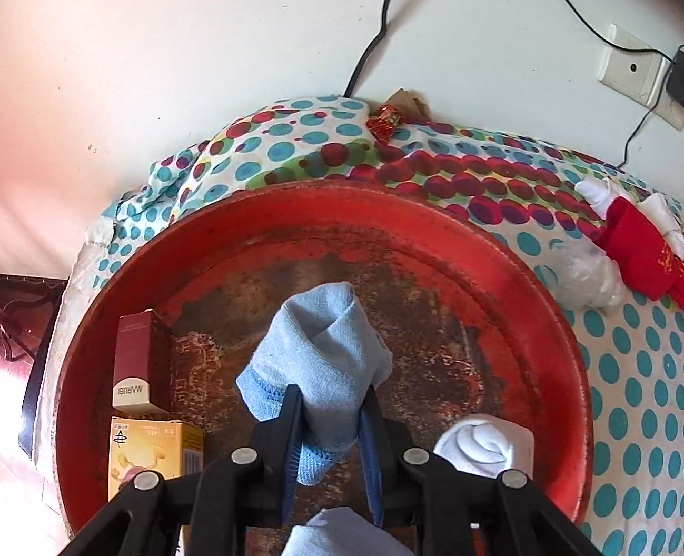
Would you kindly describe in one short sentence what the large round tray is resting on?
It is resting on a white cloth with a colourful dotted pattern.
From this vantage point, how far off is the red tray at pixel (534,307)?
approximately 17.1 centimetres
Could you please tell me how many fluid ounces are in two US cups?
There are 16 US fluid ounces in two US cups.
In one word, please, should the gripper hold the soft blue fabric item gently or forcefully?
Gently
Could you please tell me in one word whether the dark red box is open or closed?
Closed
